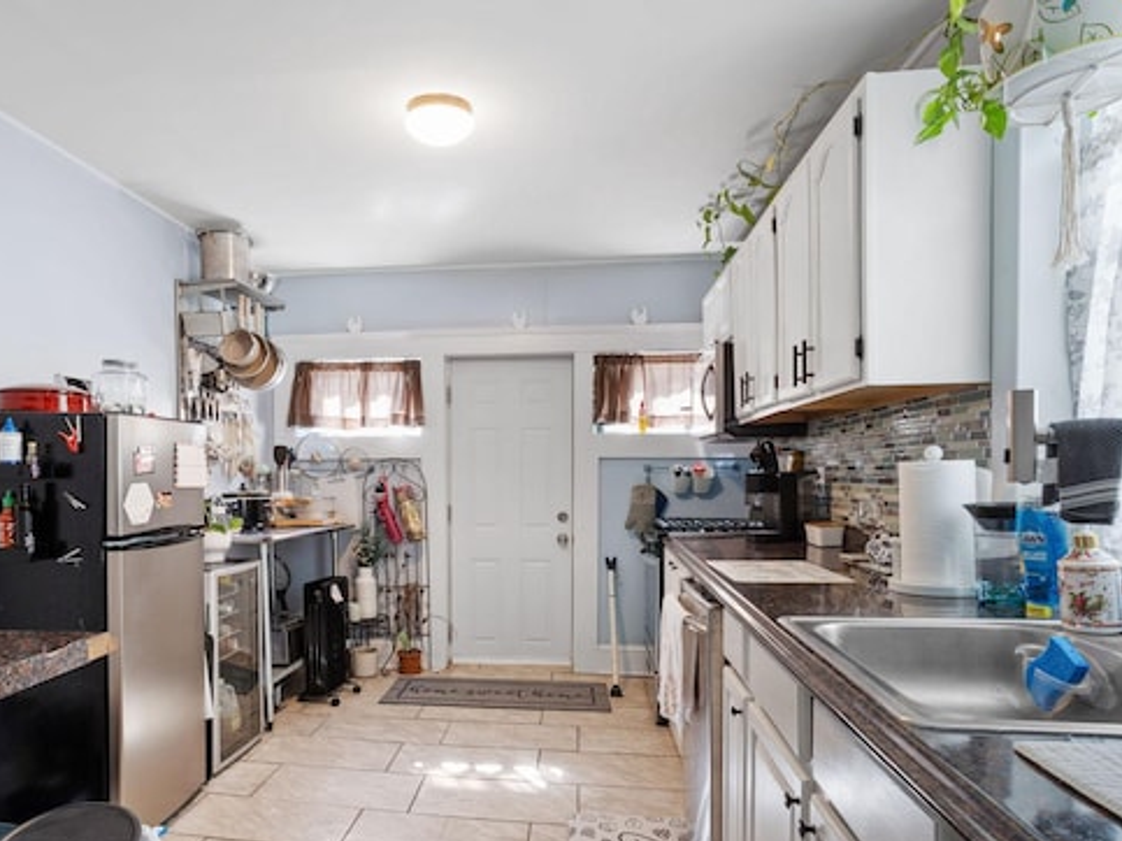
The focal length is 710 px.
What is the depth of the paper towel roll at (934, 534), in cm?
174.6
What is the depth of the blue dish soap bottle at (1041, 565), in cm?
145.6
